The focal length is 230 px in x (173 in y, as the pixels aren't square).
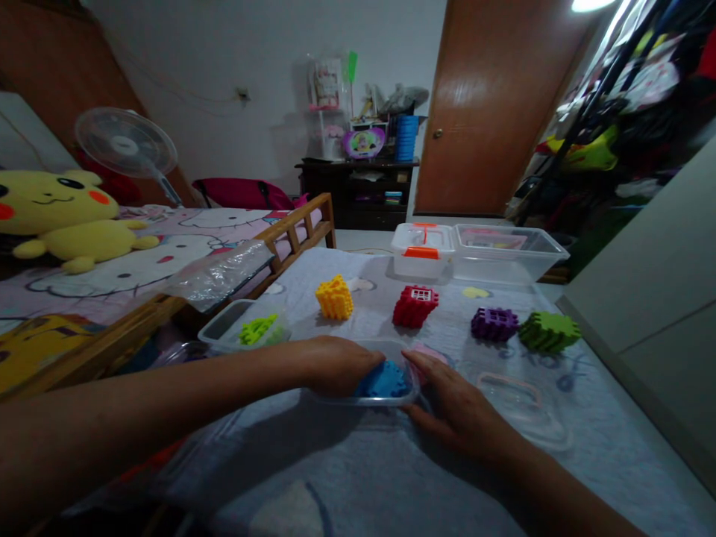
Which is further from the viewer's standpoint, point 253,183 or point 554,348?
point 253,183

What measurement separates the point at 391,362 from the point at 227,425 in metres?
0.234

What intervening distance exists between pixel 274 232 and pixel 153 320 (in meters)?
0.416

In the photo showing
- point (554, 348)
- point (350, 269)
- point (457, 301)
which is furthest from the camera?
point (350, 269)

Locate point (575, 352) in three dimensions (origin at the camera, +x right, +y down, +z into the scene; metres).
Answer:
(0.353, 0.181, 0.393)

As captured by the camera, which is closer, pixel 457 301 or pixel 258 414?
pixel 258 414

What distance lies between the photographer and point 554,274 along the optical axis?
148.5 centimetres

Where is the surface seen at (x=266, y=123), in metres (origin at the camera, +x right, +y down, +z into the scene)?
(-0.748, -1.584, 1.836)

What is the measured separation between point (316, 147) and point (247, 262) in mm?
1820

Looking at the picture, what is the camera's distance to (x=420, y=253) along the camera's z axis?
1.645 feet

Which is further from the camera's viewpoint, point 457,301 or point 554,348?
point 457,301

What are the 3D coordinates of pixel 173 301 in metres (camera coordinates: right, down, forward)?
(-0.320, 0.075, 0.391)

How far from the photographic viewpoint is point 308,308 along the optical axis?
1.589 feet

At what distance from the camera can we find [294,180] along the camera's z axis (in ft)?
6.926

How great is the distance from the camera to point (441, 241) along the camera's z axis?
55.3cm

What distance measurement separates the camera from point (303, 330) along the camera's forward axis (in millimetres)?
429

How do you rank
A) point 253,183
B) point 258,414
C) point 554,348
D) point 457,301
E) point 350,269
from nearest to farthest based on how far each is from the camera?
1. point 258,414
2. point 554,348
3. point 457,301
4. point 350,269
5. point 253,183

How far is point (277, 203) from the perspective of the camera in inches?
51.48

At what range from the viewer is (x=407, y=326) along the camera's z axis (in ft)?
1.407

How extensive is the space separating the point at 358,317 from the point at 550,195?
238.2 centimetres

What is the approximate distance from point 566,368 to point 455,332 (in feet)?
0.531

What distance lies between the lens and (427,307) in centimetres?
37.2

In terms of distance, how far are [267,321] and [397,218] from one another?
174.5 centimetres
